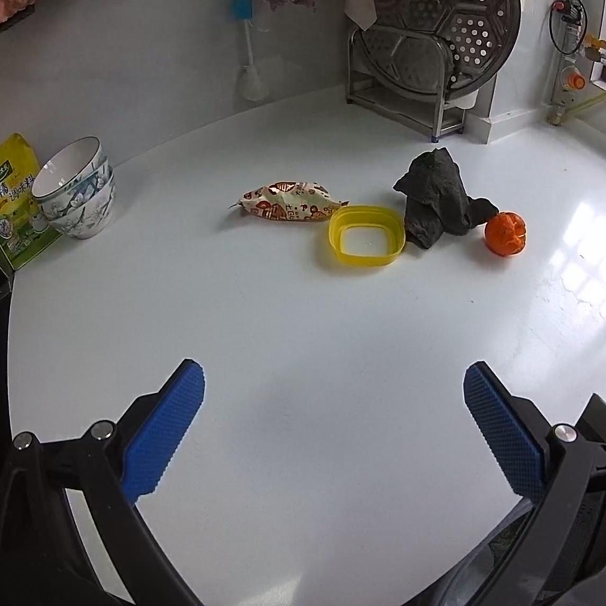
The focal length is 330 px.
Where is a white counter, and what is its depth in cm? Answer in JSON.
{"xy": [282, 340], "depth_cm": 25.1}
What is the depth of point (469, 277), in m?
0.288
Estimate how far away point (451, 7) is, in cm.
31.8
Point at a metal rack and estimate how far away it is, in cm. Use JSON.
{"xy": [435, 38], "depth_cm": 34.9}
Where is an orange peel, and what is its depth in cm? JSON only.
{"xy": [505, 233], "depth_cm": 27.9}
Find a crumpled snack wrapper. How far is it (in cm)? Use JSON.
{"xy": [290, 201], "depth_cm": 32.7}
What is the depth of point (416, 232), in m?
0.299
